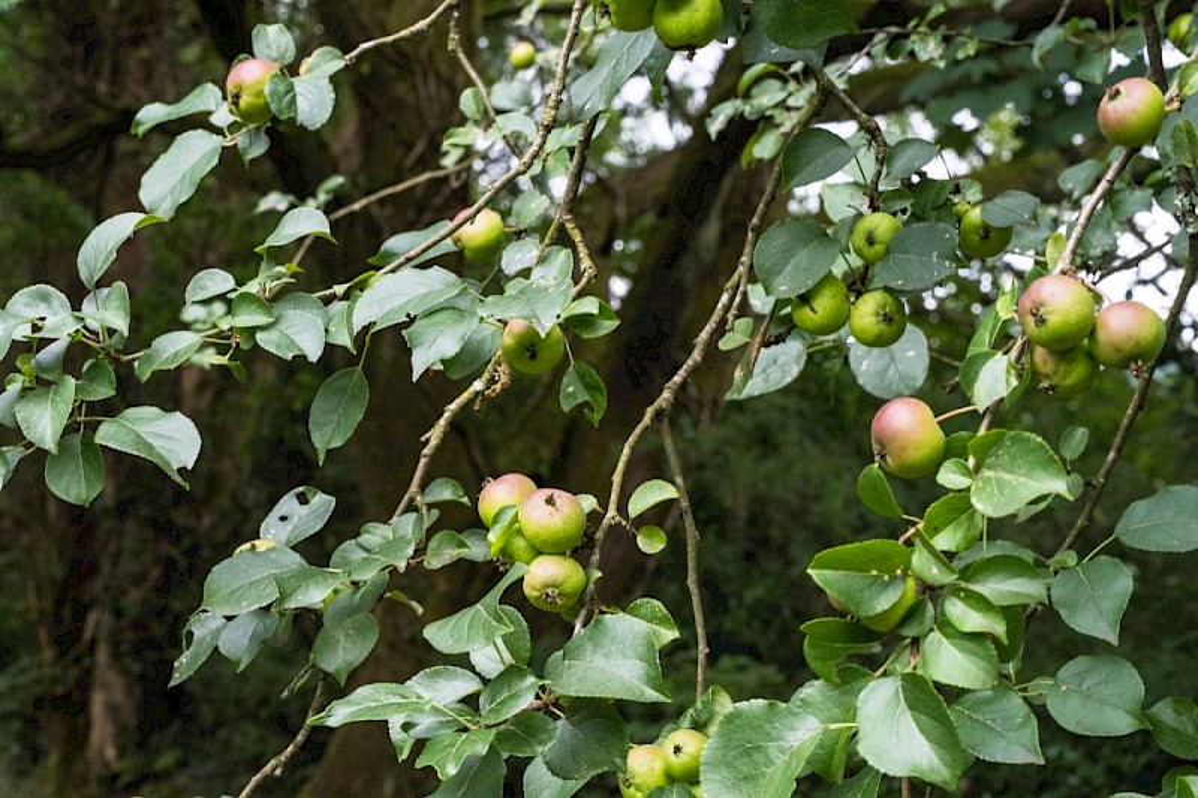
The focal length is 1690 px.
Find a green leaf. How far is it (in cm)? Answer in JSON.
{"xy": [610, 662], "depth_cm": 87.7}
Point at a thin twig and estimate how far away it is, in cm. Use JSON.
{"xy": [689, 559], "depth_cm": 97.3}
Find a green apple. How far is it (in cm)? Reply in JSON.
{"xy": [1056, 312], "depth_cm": 88.9}
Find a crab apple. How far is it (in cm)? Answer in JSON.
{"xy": [906, 437], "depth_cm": 91.6}
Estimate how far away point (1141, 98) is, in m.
0.993
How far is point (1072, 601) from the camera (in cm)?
97.1
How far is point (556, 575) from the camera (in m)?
0.899
